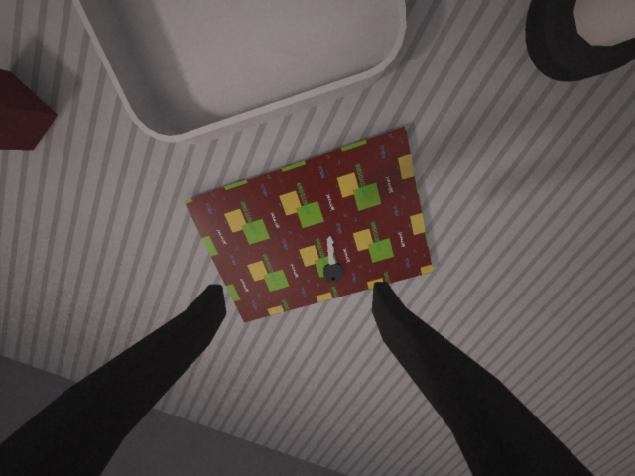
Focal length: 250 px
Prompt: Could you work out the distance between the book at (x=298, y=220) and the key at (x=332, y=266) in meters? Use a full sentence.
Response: The estimated distance from the key at (x=332, y=266) to the book at (x=298, y=220) is 0.056 m.

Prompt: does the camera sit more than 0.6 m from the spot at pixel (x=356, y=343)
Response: No.

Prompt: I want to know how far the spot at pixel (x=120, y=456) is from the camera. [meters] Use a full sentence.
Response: Relative to the camera, the spot at pixel (x=120, y=456) sits at a depth of 0.413 m.

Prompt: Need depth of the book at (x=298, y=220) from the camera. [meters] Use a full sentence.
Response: The book at (x=298, y=220) sits 0.230 m from the camera.

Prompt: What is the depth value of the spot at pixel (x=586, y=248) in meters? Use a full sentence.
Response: From the lens, the spot at pixel (x=586, y=248) is about 0.246 m away.

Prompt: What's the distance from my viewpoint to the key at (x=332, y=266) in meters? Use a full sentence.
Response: The depth of the key at (x=332, y=266) is 0.241 m.

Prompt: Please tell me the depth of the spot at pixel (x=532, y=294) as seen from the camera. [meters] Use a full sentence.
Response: In camera coordinates, the spot at pixel (x=532, y=294) has a depth of 0.263 m.

